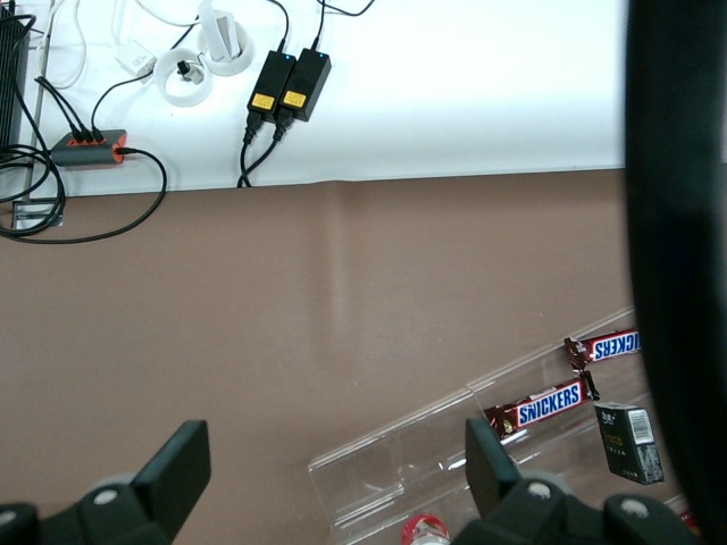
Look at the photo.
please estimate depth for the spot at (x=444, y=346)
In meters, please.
About 0.584 m
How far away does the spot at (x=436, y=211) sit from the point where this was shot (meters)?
About 0.654 m
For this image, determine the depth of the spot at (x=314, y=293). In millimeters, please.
About 605 mm
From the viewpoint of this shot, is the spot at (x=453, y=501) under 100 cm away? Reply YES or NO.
YES
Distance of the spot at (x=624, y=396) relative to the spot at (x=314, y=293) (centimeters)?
About 40.2 cm
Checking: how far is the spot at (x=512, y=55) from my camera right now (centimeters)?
About 70.1 cm
